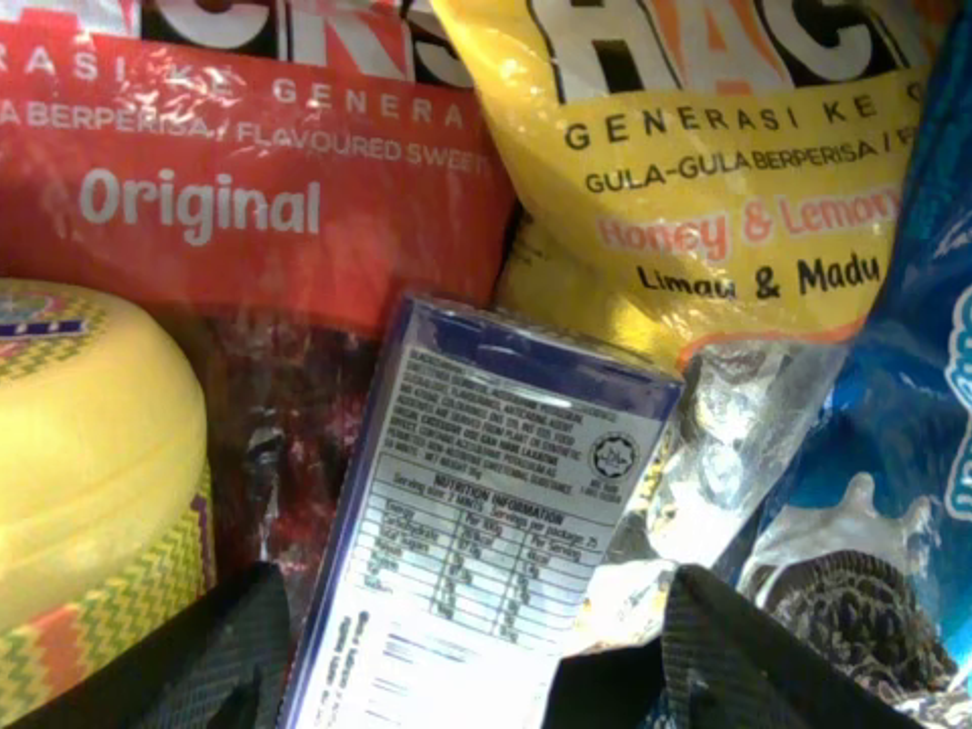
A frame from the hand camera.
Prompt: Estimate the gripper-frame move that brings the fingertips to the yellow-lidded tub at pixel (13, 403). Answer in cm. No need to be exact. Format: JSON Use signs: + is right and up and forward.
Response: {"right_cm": -4, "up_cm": 4, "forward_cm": -2}

